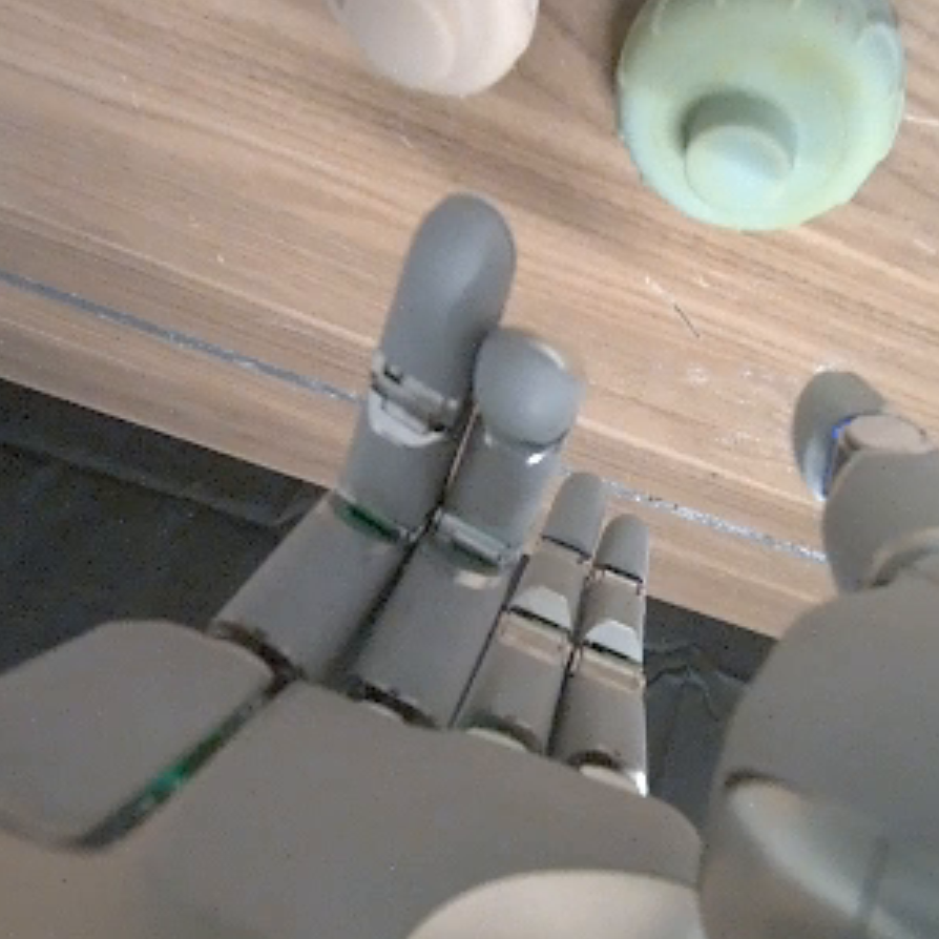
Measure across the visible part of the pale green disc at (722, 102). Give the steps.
Real span ~ 6.1 cm
Endpoints: (619, 102), (902, 102)
Span in the image = 902 - 619 = 283 px
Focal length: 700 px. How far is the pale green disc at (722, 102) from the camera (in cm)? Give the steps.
Distance from the camera = focal length * real span / span in the image = 700 * 6.1 / 283 = 15.1 cm
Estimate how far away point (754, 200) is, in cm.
16.7
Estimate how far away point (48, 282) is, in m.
0.397
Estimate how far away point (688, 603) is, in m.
0.695
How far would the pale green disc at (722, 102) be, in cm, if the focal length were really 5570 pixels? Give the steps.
Distance from the camera = focal length * real span / span in the image = 5570 * 6.1 / 283 = 120.1 cm
